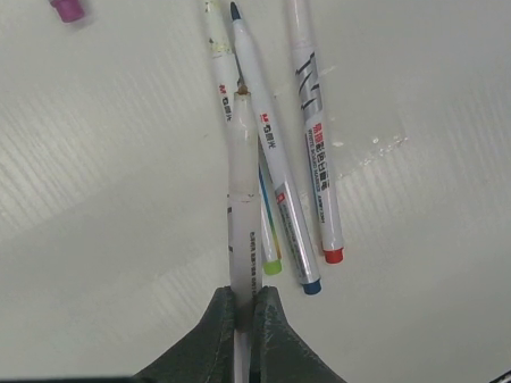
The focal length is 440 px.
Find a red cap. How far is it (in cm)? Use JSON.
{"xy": [334, 256], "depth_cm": 21.7}
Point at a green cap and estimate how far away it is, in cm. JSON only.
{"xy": [274, 267], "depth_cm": 21.6}
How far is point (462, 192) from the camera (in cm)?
22.9
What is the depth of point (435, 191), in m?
0.225
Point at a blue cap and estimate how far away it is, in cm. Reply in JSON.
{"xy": [311, 288], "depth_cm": 22.0}
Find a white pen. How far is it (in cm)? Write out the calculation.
Position in the image: (271, 136)
Endpoints: (234, 3), (313, 294)
Size in pixels = √((313 − 234)² + (294 − 3)²) = 302 px
True size ≈ 13.6 cm
Depth = focal length × true size ÷ size in pixels = 440 × 13.6 ÷ 302 = 19.8 cm
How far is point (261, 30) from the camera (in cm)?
18.4
